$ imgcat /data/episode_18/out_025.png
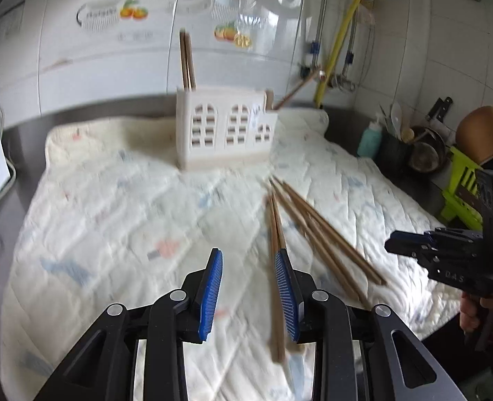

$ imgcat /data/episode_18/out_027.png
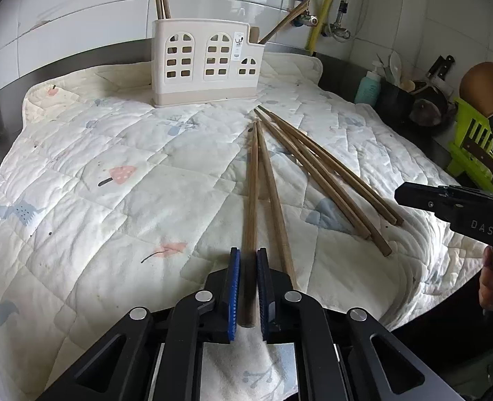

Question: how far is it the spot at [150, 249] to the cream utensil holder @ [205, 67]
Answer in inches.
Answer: 11.3 inches

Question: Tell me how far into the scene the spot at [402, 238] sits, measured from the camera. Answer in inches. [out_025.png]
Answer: 7.3 inches

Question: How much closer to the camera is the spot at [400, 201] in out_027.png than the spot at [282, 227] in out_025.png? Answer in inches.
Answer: 4.7 inches

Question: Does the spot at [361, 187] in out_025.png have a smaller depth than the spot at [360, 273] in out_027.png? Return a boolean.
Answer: False

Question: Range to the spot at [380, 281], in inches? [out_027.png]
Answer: 4.8 inches

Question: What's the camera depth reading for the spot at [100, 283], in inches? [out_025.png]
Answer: 6.5 inches

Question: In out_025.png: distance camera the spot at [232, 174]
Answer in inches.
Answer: 14.8 inches

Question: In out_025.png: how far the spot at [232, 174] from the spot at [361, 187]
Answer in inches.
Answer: 10.6 inches

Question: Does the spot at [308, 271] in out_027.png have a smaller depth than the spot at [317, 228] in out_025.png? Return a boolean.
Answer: True

